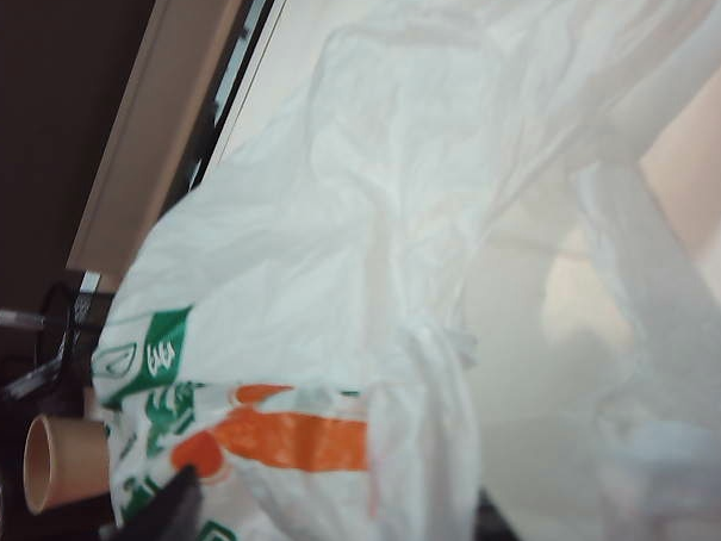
Straight-line distance, the spot at pixel [533, 472] to the spot at pixel [107, 116] (m)? Number only.

0.511

Please tell me the depth of the spot at pixel [43, 493] as seen from the camera. Give it in m. Number only.

0.454

Camera distance of the spot at pixel [683, 412] (m)? Number only.

0.194

